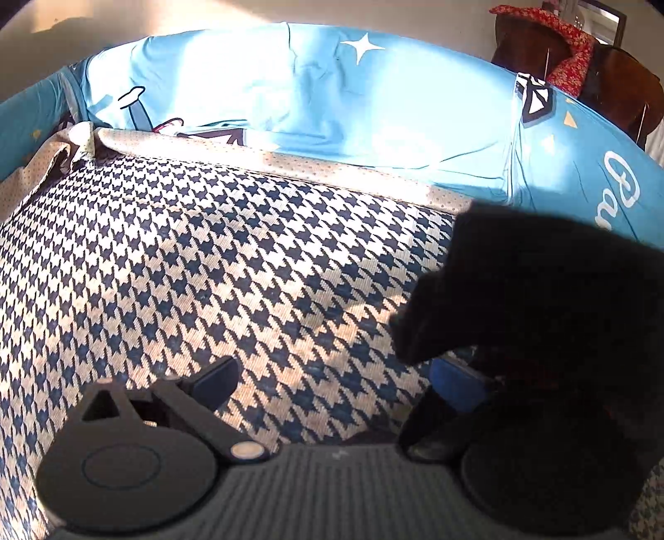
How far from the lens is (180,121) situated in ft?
1.099

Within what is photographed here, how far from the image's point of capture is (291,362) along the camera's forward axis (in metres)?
0.198

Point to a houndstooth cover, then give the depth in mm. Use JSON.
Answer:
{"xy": [199, 257], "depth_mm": 243}

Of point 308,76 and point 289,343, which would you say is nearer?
point 289,343

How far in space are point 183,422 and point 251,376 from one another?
0.121 meters

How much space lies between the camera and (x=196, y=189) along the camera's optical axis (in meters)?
0.297

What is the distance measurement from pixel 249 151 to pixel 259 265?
0.552 ft

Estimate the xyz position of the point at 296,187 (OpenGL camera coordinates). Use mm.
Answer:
(-44, 103, -309)

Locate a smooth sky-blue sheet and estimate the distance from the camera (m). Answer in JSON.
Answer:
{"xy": [323, 95], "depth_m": 0.299}

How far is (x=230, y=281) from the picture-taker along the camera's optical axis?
232 mm

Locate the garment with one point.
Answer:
(539, 290)

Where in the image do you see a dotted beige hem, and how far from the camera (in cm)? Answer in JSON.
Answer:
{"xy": [291, 159], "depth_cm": 32.8}

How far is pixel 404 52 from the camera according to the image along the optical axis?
10.29 inches

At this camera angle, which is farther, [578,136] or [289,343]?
[578,136]

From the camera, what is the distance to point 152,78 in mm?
309

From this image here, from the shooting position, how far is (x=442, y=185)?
1.078 feet

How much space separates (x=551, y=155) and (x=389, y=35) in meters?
0.234

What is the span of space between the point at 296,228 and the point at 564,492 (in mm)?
268

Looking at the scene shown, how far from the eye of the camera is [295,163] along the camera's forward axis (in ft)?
1.072

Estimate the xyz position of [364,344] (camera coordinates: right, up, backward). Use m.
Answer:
(0.017, -0.040, -0.210)

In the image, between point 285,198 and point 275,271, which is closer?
point 275,271
